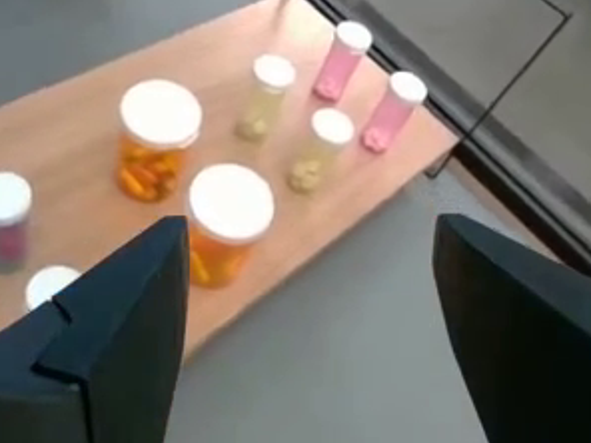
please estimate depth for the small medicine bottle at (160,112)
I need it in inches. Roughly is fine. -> 14
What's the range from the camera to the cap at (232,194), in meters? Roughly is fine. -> 0.34
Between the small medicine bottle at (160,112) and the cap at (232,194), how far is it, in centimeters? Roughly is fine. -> 6
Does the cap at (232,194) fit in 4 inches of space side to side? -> yes
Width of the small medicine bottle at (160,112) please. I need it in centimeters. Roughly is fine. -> 4
